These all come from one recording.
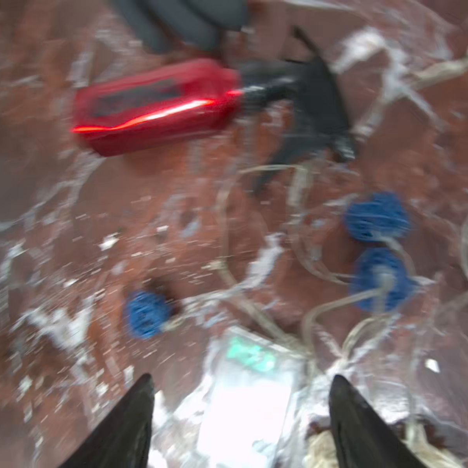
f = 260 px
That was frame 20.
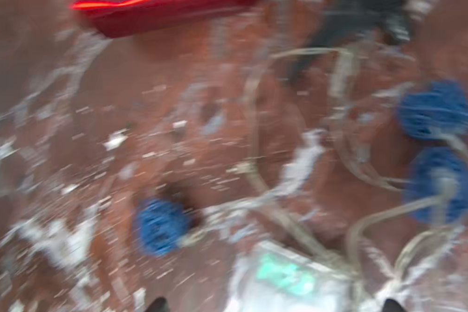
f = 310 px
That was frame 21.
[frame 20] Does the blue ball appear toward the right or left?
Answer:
left
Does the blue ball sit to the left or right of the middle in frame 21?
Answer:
left
